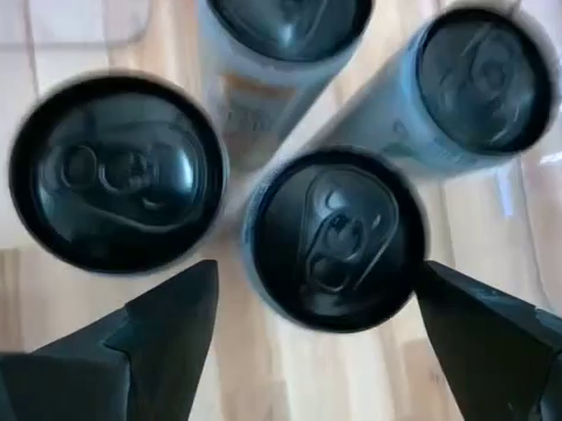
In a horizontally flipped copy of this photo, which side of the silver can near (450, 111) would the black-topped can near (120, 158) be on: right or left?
right
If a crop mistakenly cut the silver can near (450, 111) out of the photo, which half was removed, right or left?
right
